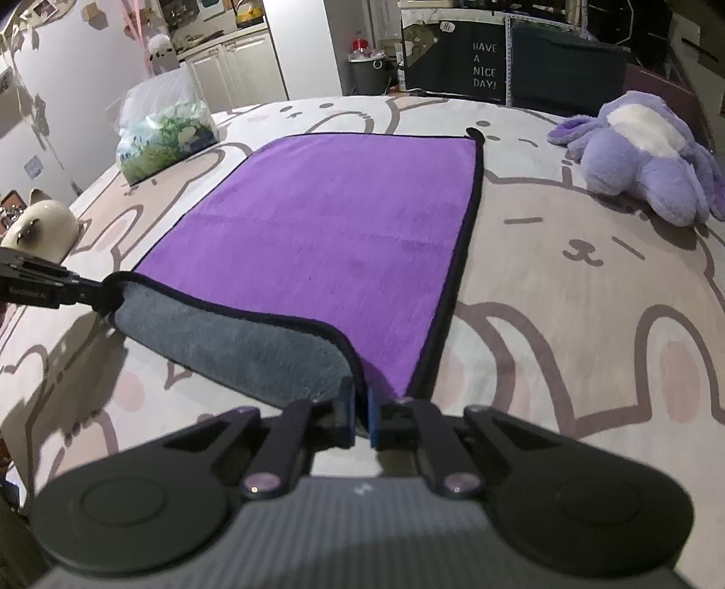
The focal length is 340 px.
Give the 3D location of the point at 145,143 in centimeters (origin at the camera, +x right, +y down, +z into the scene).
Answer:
(-34.7, -26.4, 41.1)

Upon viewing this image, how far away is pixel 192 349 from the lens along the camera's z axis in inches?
8.00

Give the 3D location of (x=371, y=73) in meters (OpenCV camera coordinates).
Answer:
(0.059, -1.477, 1.751)

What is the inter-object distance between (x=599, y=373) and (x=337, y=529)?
0.627 ft

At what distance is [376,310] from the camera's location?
0.215 meters

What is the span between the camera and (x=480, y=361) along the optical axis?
18.6cm

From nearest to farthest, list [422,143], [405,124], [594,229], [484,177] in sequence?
1. [594,229]
2. [484,177]
3. [422,143]
4. [405,124]

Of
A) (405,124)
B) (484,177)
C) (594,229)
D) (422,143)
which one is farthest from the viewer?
(405,124)

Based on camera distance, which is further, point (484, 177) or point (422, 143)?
point (422, 143)

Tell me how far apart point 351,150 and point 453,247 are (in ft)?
0.636

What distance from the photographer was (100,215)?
0.417 meters

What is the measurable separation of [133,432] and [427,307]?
0.221 metres

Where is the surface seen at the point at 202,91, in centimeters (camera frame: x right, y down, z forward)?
(-132.4, -179.1, 214.2)

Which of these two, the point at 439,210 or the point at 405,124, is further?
the point at 405,124

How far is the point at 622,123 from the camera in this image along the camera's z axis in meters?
0.245

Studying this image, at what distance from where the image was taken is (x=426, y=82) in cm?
169.8

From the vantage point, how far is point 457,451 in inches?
2.61

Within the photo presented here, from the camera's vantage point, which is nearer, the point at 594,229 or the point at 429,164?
the point at 594,229

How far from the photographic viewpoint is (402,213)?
0.272 m

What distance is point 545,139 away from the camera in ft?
1.121

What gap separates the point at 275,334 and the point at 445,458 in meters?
0.144

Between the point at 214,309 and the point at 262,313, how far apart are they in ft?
0.113

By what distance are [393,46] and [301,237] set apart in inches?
87.96
